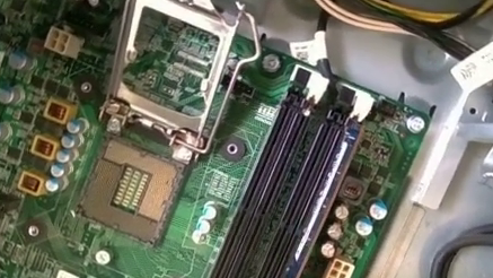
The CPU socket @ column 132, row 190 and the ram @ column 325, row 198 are 0.09 m apart.
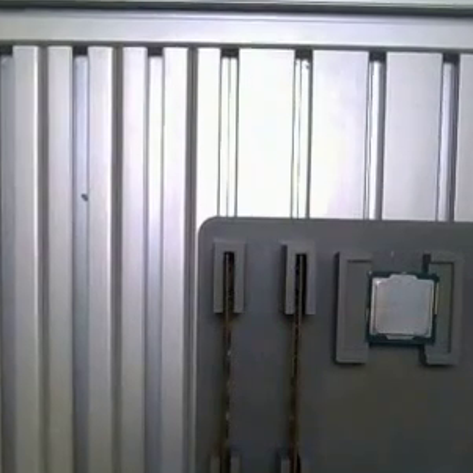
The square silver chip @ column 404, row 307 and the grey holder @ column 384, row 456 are 0.08 m apart.
